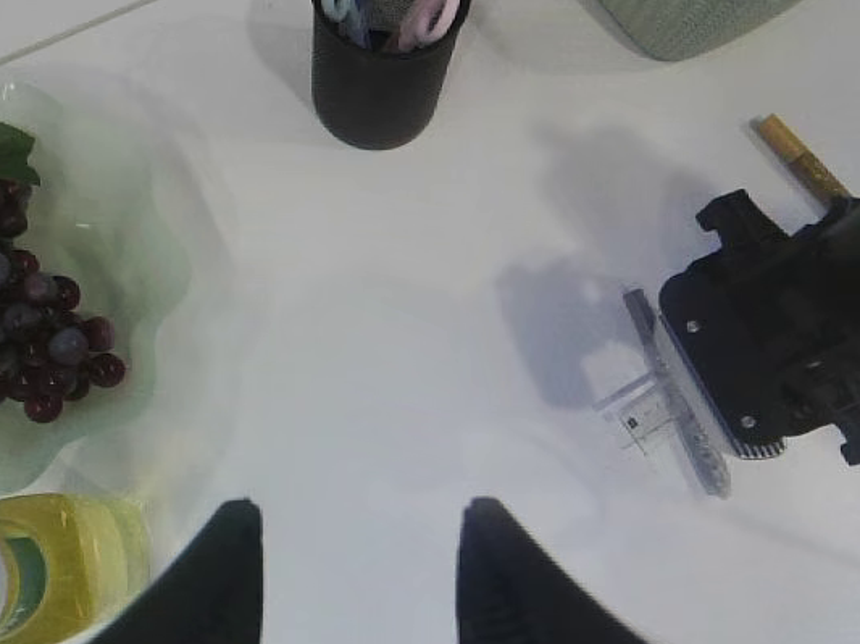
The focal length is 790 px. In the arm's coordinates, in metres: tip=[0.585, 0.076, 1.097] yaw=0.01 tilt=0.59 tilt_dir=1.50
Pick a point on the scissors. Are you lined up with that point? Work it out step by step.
Scissors: at (431, 15)
Spot straight below the gripper: (321, 528)
Offset right in the image ≈ 0.050 m
Offset up in the image ≈ 0.256 m
Image right, in the arm's axes = (cos(yaw), sin(yaw)) = (cos(0.01), sin(0.01)) = (1.000, 0.010)
Image up, in the arm's axes = (-sin(yaw), cos(yaw)) = (-0.010, 1.000)
Move = offset right × image right + offset up × image up = 0.050 × (1.000, 0.010) + 0.256 × (-0.010, 1.000) = (0.047, 0.257) m
New position = tip + move = (0.585, 0.076) + (0.047, 0.257) = (0.632, 0.333) m
Distance to move = √(0.047² + 0.257²) = 0.261 m
Lined up (within 0.02 m)? 0.261 ≥ 0.02, so no
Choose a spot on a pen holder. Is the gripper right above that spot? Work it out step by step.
Pen holder: at (376, 96)
Spot straight below the gripper: (321, 528)
Offset right in the image ≈ 0.025 m
Offset up in the image ≈ 0.235 m
Image right, in the arm's axes = (cos(yaw), sin(yaw)) = (cos(0.01), sin(0.01)) = (1.000, 0.010)
Image up, in the arm's axes = (-sin(yaw), cos(yaw)) = (-0.010, 1.000)
Move = offset right × image right + offset up × image up = 0.025 × (1.000, 0.010) + 0.235 × (-0.010, 1.000) = (0.023, 0.235) m
New position = tip + move = (0.585, 0.076) + (0.023, 0.235) = (0.608, 0.311) m
Distance to move = √(0.023² + 0.235²) = 0.236 m
Lined up (within 0.02 m)? 0.236 ≥ 0.02, so no
